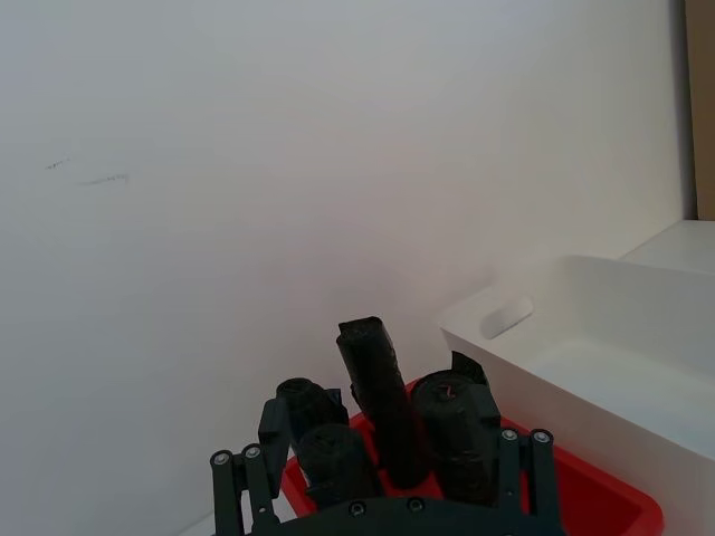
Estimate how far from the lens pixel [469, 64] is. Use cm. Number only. 53.5
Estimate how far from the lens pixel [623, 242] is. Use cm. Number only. 72.7
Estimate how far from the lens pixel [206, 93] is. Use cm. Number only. 40.7
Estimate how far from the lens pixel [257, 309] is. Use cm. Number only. 45.9
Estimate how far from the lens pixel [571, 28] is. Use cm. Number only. 60.2
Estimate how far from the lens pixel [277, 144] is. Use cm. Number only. 44.4
